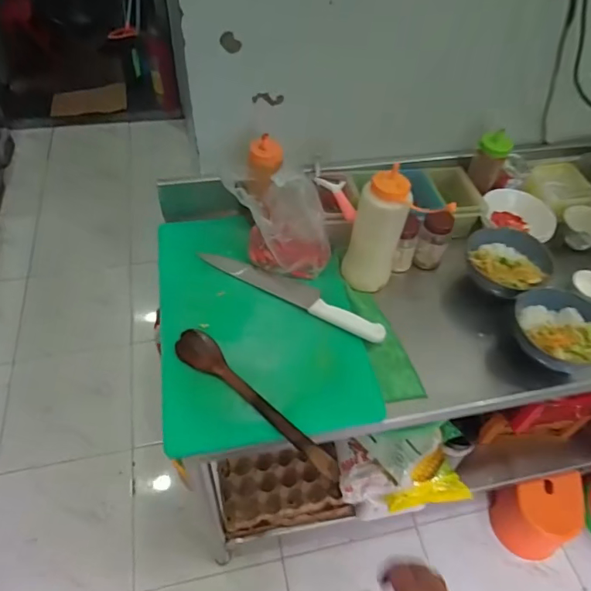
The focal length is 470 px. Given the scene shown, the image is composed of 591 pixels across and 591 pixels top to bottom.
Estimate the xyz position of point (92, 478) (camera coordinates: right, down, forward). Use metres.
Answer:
(-0.593, 0.535, 1.380)

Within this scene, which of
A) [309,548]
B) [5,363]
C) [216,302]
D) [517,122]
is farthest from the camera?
[5,363]

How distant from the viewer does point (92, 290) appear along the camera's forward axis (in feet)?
6.09

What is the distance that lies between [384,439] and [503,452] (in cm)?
42.4

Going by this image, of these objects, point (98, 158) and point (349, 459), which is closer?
point (349, 459)

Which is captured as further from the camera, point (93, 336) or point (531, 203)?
point (93, 336)

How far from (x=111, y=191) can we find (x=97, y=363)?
0.88 metres

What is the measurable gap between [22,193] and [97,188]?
11.44 inches

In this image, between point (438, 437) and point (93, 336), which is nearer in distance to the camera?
point (438, 437)

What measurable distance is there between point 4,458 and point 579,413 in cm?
158.3

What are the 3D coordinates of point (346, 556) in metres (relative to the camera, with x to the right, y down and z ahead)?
(0.142, 0.730, 1.321)

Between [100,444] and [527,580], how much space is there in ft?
4.18

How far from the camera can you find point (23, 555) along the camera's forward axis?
1246mm

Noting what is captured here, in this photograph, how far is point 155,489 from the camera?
137.1 cm

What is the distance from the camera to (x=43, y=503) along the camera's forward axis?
1.33 meters

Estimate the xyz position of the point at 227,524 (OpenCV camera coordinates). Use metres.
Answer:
(-0.144, 0.486, 1.005)

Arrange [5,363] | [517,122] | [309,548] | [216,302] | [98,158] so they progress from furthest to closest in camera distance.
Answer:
[98,158] → [5,363] → [309,548] → [517,122] → [216,302]

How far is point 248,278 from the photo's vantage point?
851 mm

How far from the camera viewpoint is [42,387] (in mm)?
1525

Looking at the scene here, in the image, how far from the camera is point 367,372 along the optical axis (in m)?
0.75

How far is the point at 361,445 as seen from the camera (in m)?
1.00

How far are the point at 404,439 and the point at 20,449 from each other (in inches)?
44.15

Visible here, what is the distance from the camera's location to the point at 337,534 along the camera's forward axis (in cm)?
133.5
